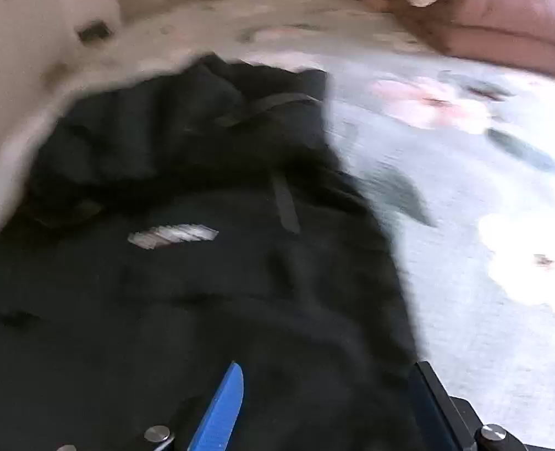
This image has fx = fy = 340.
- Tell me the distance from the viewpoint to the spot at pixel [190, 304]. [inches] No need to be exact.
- 11 inches
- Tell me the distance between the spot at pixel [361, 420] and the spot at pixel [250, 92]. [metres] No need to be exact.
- 0.39 metres
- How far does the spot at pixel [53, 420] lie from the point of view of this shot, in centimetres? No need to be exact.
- 23 centimetres
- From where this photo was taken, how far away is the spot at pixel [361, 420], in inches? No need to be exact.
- 8 inches
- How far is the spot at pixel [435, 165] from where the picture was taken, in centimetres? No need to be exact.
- 41 centimetres
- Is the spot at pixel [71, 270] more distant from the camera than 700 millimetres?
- no
